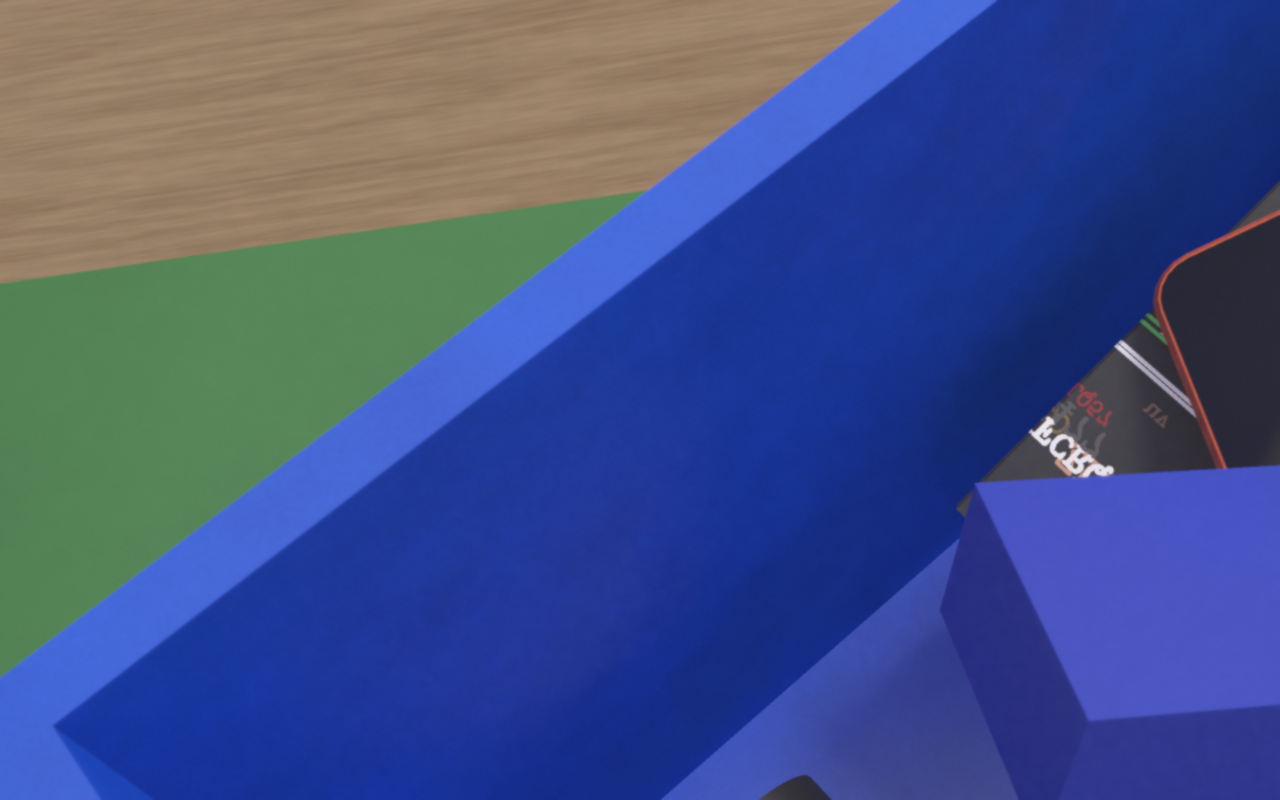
Query: I need the depth offset of the spot at (234, 110) relative to the spot at (625, 593), please. [centimeters]
Result: 64.2 cm
Query: I need the depth offset of the spot at (894, 797) relative to the spot at (1248, 429), please. [centimeters]
Result: 10.7 cm
Query: I need the depth offset of the spot at (983, 129) relative to the spot at (329, 444), please. [centimeters]
Result: 5.4 cm
Query: From this vantage point, how far off is the spot at (1273, 331), in centimeters?
Result: 30.7 cm
